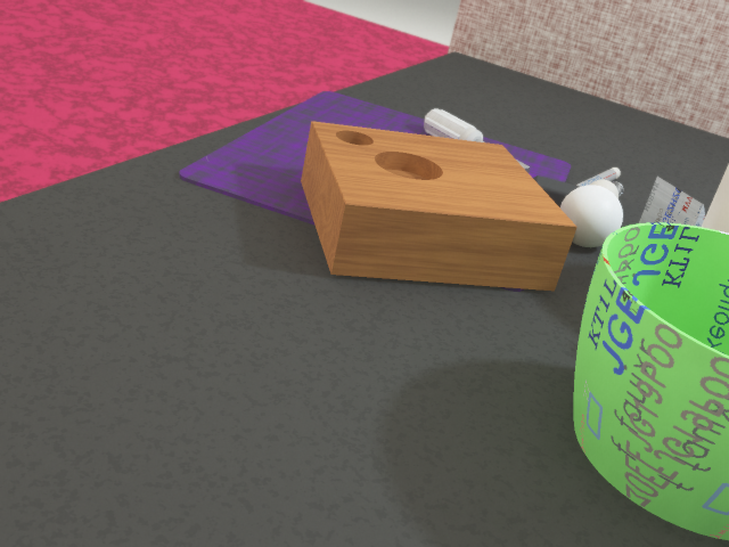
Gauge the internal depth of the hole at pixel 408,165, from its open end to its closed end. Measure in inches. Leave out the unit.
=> 0.5
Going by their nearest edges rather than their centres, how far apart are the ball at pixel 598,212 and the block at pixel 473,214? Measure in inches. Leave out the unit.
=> 1.2
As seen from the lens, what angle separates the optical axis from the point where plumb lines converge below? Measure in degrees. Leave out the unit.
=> 62
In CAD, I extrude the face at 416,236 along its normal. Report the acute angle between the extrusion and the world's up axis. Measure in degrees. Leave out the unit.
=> 90
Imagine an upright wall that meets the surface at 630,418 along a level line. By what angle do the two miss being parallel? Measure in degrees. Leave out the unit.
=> 10
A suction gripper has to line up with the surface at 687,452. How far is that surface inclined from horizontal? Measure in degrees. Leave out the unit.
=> 80
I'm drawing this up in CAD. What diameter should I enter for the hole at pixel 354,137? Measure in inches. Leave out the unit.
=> 0.9
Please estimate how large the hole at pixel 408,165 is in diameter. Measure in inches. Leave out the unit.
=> 1.6
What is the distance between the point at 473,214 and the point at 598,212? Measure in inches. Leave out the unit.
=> 4.6
